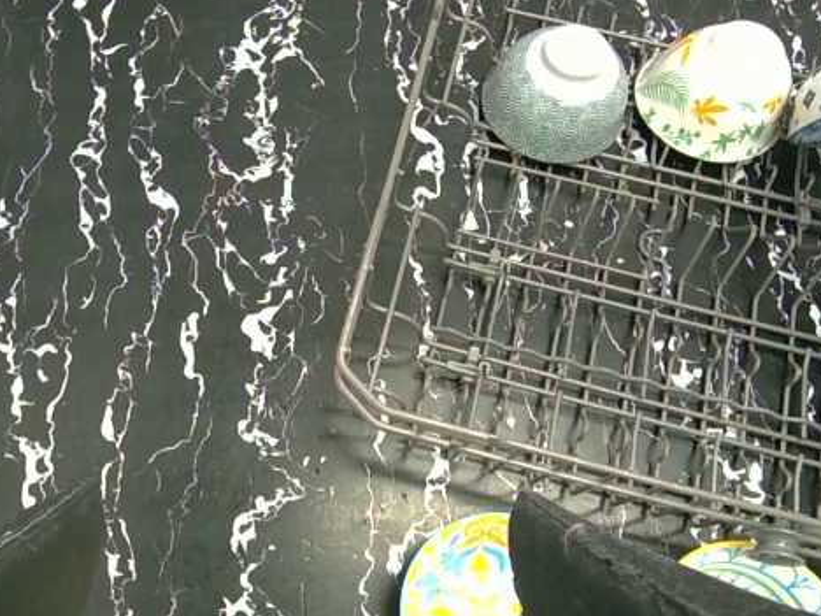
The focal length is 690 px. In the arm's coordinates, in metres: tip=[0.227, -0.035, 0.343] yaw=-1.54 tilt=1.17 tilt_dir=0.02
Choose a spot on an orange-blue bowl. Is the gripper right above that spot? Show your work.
Orange-blue bowl: pixel (465, 609)
Where the gripper would land: (301, 582)
Offset right in the image ≈ 0.108 m
Offset up in the image ≈ -0.018 m
Image right, in the arm's axes = (cos(yaw), sin(yaw)) = (cos(-1.54), sin(-1.54)) = (0.031, -1.000)
Image up, in the arm's axes = (-sin(yaw), cos(yaw)) = (1.000, 0.031)
Move = offset right × image right + offset up × image up = 0.108 × (0.031, -1.000) + (-0.018) × (1.000, 0.031) = (-0.015, -0.109) m
Goal = tip + move = (0.227, -0.035) + (-0.015, -0.109) = (0.212, -0.144) m
Length of the move = √((-0.015)² + (-0.109)²) = 0.110 m
Lined up (within 0.02 m)? 0.110 ≥ 0.02, so no
